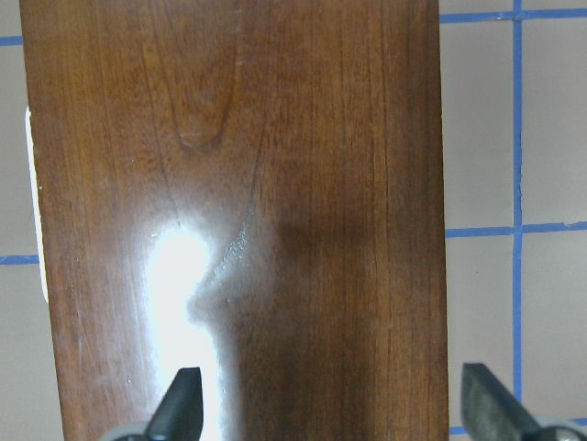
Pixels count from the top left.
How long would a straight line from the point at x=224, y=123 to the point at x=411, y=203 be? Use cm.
12.9 cm.
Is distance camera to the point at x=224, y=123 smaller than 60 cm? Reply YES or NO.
YES.
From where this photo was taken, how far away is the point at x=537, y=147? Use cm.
48.7 cm.
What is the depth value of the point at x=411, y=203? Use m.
0.273 m.
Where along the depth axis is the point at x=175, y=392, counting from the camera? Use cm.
12.7 cm.
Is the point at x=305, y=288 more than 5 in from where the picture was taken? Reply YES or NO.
YES.
